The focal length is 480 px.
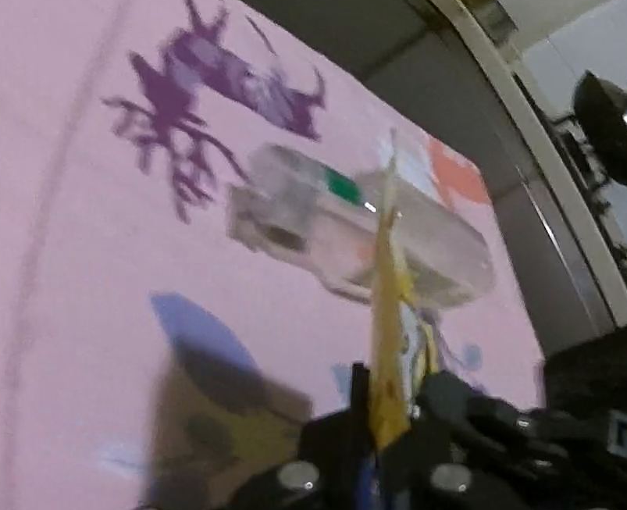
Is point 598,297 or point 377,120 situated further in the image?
point 598,297

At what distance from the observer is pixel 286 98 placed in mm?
348

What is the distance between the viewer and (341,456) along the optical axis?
86mm

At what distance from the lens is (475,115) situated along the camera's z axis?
0.86m

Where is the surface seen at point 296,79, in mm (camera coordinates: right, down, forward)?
(-16, -144, 378)

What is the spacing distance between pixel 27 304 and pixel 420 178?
1.348 ft

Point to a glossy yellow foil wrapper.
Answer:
[389, 323]

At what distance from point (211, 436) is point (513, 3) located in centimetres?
141.9

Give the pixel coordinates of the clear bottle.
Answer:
(356,230)

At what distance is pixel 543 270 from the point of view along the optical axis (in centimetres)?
79.6

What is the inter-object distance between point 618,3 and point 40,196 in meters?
1.52

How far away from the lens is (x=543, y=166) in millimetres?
787

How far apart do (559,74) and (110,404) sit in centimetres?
143.4

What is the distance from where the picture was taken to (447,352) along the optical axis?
1.172 feet

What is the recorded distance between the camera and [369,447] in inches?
3.56

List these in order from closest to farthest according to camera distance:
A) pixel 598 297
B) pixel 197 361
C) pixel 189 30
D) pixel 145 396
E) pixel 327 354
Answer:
pixel 145 396
pixel 197 361
pixel 327 354
pixel 189 30
pixel 598 297

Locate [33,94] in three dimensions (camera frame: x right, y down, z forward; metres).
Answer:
(-0.127, -0.071, 0.181)

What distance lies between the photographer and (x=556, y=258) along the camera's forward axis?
2.566 ft

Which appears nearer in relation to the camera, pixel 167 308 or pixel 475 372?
pixel 167 308
